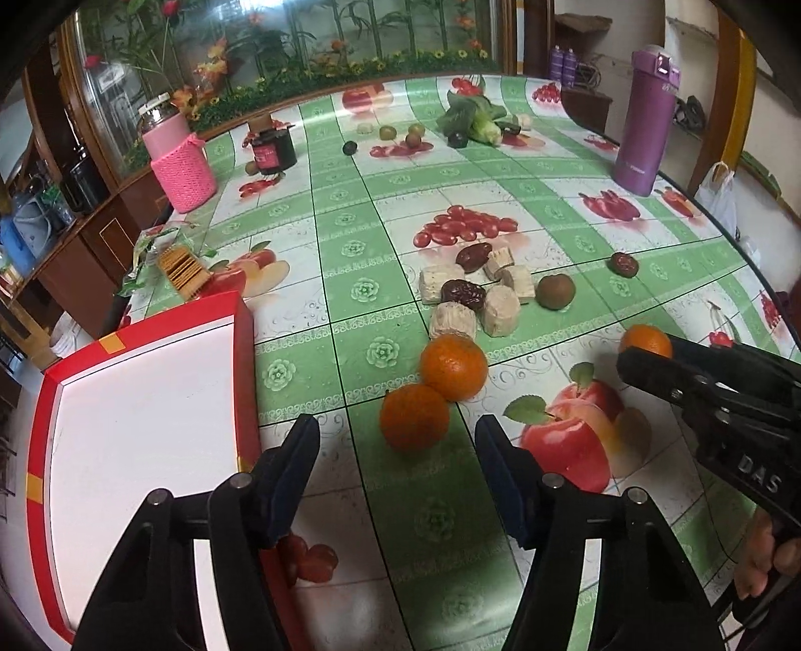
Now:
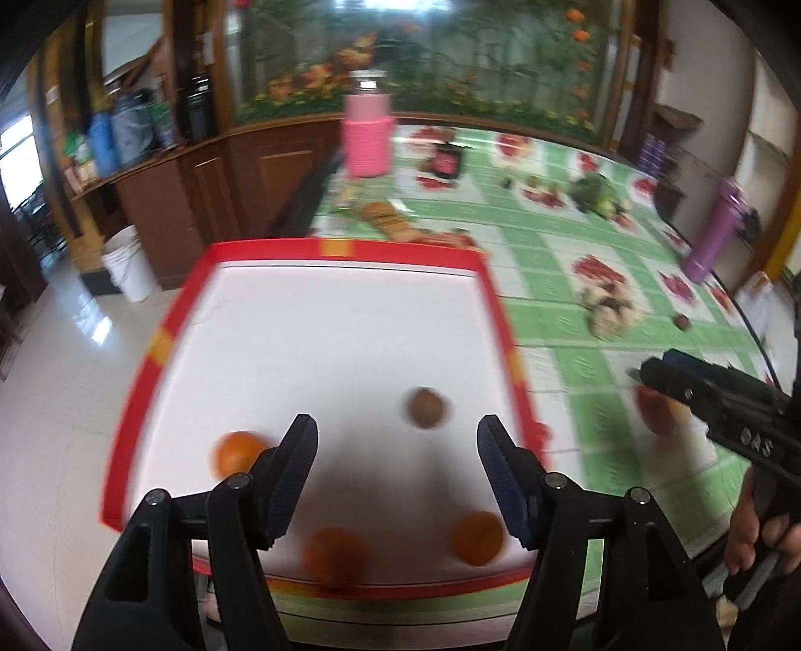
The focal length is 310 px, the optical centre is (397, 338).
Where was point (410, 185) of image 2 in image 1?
[229, 201]
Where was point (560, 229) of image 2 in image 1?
[410, 183]
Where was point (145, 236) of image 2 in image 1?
[80, 315]
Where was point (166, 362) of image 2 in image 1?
[43, 497]
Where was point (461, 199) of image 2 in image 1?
[280, 195]
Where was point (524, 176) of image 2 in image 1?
[378, 129]
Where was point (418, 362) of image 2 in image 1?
[172, 474]
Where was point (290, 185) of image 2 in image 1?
hidden
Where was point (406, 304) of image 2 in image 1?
[167, 394]
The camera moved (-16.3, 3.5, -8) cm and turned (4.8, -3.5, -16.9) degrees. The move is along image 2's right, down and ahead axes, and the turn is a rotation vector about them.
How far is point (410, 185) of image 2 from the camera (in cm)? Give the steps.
In image 1: (229, 201)
Lens distortion: too large to triangulate
Depth by eye ≈ 44.5 cm
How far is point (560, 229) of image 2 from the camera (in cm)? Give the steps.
In image 1: (410, 183)
Lens distortion: too large to triangulate
Depth by eye ≈ 38.6 cm
